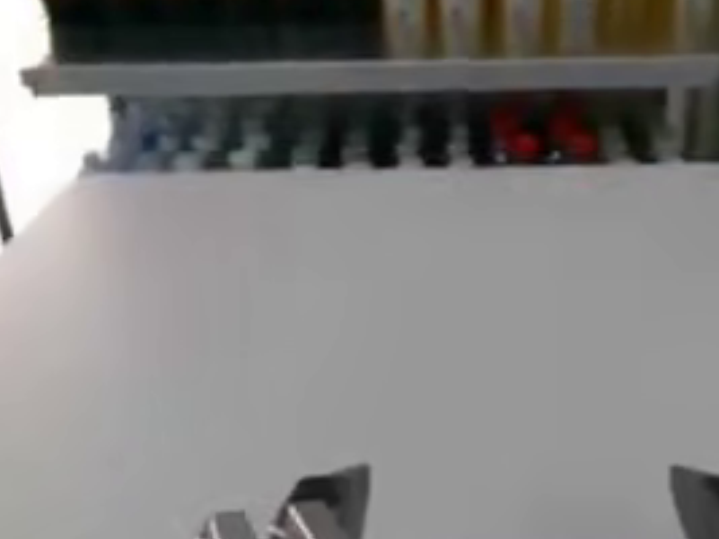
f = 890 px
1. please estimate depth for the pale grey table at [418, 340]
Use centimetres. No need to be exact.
46 centimetres
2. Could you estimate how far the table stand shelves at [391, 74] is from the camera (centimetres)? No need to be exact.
112 centimetres
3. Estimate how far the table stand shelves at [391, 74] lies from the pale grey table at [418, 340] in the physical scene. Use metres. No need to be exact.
0.72 metres
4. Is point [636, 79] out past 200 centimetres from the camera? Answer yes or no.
no
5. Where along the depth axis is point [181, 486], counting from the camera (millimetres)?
378 millimetres
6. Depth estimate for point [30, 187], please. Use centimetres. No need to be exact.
185 centimetres
